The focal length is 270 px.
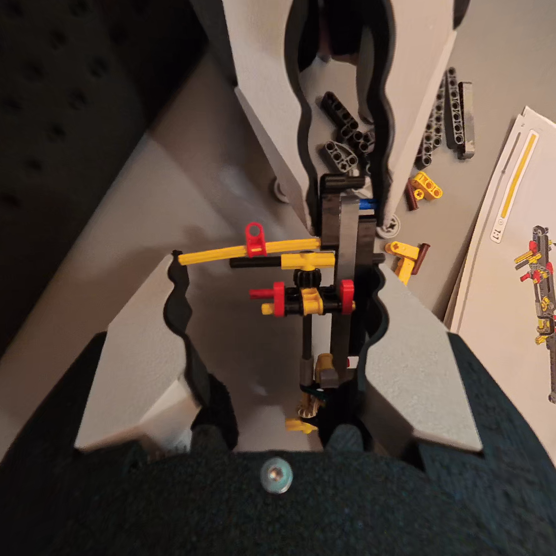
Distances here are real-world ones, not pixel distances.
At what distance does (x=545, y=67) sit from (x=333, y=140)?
19.7 cm

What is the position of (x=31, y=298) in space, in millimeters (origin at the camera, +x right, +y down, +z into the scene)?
(-137, 12, 152)

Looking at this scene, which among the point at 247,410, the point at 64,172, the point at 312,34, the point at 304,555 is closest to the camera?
the point at 304,555

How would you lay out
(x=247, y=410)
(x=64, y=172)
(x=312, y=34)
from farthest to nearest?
(x=247, y=410) → (x=64, y=172) → (x=312, y=34)

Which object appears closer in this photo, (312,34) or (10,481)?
(10,481)

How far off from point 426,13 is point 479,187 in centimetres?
16.4

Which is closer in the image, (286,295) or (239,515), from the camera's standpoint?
(239,515)

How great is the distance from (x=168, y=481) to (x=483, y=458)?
62mm

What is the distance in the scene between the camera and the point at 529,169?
21.5cm

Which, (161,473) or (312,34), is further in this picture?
(312,34)

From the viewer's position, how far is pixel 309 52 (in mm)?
123

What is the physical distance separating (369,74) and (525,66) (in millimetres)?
199

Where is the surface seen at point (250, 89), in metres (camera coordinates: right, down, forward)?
(-0.010, -0.068, 0.101)

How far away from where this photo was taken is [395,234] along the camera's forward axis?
19.2 centimetres

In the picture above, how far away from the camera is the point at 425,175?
194 millimetres

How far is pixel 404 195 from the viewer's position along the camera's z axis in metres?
0.20

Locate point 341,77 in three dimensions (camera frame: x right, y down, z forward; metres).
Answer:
(0.044, -0.139, 0.195)

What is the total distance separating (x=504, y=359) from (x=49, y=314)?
0.996ft

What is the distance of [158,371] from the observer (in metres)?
0.07

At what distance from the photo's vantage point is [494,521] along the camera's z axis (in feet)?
0.15

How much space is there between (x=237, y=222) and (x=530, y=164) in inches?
9.25

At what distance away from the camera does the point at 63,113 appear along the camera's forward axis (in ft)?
0.48

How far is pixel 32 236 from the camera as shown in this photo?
0.477 feet
